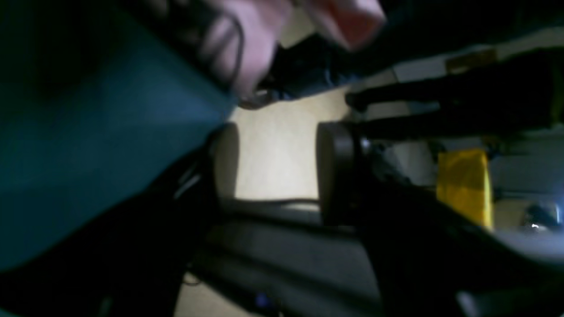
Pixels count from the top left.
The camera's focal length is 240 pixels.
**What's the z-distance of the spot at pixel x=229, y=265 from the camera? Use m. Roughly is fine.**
About 0.17 m from the camera.

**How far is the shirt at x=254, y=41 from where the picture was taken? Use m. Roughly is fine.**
Maybe 0.11 m.

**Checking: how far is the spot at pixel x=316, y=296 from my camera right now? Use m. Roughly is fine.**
About 0.13 m.

